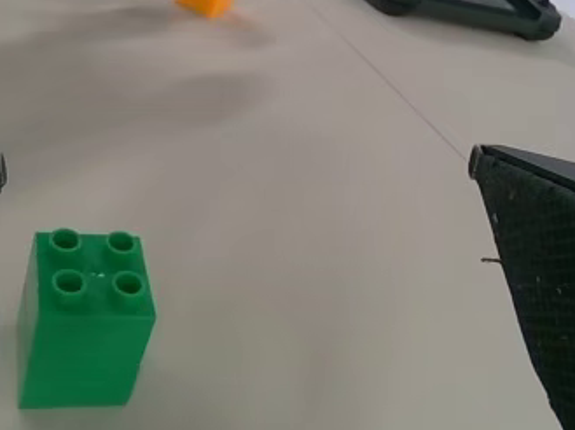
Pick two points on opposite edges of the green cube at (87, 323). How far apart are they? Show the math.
Physical size ≈ 4.9 cm
Edge pixels: (86, 406), (90, 233)
Size in pixels = √((90 - 86)² + (406 - 233)²) = 173 px
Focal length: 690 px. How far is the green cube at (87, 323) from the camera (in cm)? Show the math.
Depth = focal length × physical size / size in pixels = 690 × 4.9 / 173 = 19.5 cm
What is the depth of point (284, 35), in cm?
47.9
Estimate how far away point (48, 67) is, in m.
0.351
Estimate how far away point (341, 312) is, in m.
0.258
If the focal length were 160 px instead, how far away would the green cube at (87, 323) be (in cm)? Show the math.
Depth = focal length × physical size / size in pixels = 160 × 4.9 / 173 = 4.5 cm
